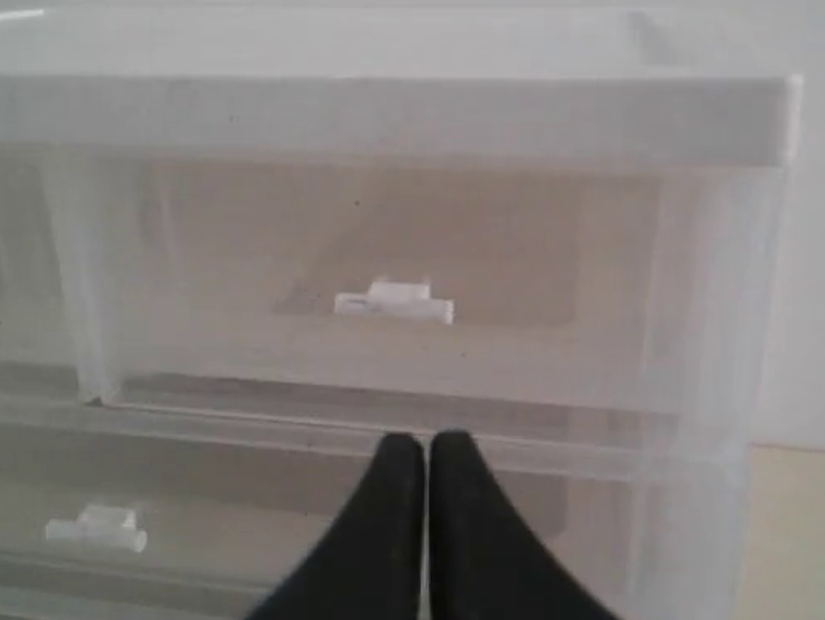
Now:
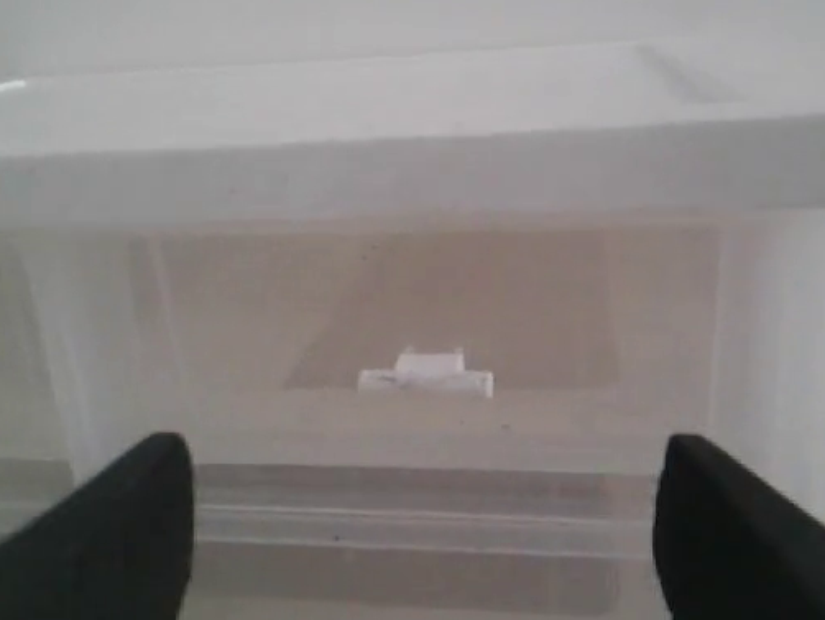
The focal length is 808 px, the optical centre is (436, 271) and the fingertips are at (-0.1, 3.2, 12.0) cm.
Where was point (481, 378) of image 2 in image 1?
[442, 305]
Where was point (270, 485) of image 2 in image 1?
[254, 398]
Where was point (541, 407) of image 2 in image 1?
[500, 340]
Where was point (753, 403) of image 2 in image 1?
[683, 348]
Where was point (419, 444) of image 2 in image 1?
[389, 367]
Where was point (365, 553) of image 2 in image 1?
[334, 459]
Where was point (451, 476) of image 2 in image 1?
[416, 397]
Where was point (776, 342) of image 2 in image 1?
[706, 291]
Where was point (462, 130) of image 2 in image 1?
[439, 75]
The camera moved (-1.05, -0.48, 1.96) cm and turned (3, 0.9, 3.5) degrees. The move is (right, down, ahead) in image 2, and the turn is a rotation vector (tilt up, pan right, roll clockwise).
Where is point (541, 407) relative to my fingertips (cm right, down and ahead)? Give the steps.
In image 1: (500, 340)
Lens distortion: small
Without the rotation = (500, 340) rotated by (-3, -0.9, -3.5) degrees = (493, 379)
Parallax in x = 493 - 541 = -48 px
Pixels from centre = 493 - 436 = 57 px
Depth = (focal length * move right - pixels from centre * move ahead) / parallax = (808 * (-1.05) - 57 * 1.96) / (-48) = (-848.4 - 111.72) / (-48) = -960.12 / (-48) = 20.0 cm
Right of the camera = (x - centre x) * depth / focal length = (541 - 436) * 20.0 / 808 = 2.6 cm
Down from the camera = (y - centre y) * depth / focal length = (407 - 271) * 20.0 / 808 = 3.4 cm
From the fingertips = (right, down, depth) - fingertips = (2.6, 3.4, 20.0) - (-0.1, 3.2, 12.0) = (2.7, 0.2, 8.0) cm
Between the fingers? no
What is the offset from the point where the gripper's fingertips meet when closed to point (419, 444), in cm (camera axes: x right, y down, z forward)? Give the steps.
In image 1: (389, 367)
Lens distortion: small
Without the rotation = (389, 367) rotated by (-3, -0.9, -3.5) degrees = (383, 413)
Parallax in x = 383 - 419 = -36 px
Pixels from centre = 383 - 436 = -53 px
Depth = (focal length * move right - pixels from centre * move ahead) / parallax = (808 * (-1.05) - (-53) * 1.96) / (-36) = (-848.4 - (-103.88)) / (-36) = -744.52 / (-36) = 20.7 cm
Right of the camera = (x - centre x) * depth / focal length = (419 - 436) * 20.7 / 808 = -0.4 cm
Down from the camera = (y - centre y) * depth / focal length = (444 - 271) * 20.7 / 808 = 4.4 cm
From the fingertips = (right, down, depth) - fingertips = (-0.4, 4.4, 20.7) - (-0.1, 3.2, 12.0) = (-0.3, 1.2, 8.7) cm
Between the fingers? no
